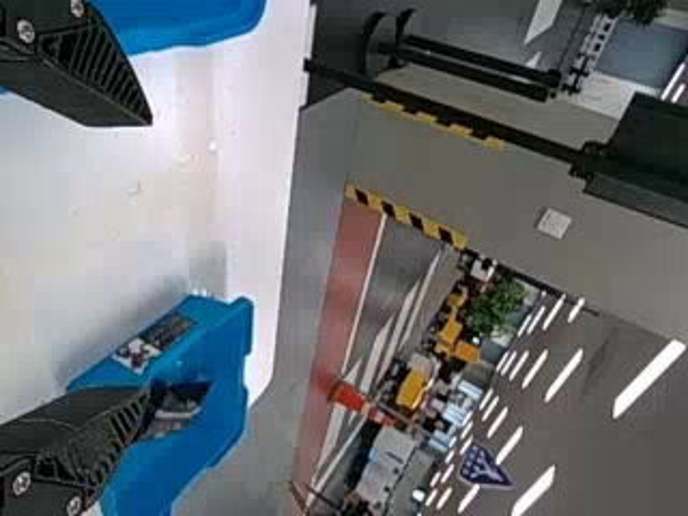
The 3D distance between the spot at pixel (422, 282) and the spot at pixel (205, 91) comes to 6.72 m.
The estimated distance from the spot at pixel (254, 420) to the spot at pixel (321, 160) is 2.00 m.
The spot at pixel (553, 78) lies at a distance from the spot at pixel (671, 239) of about 0.91 m.
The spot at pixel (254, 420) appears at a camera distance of 3.36 m.
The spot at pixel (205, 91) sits 0.44 m from the camera.
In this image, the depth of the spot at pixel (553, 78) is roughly 2.27 m.
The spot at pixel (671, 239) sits 2.13 m from the camera.
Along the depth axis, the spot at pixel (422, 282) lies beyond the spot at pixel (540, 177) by 4.73 m.
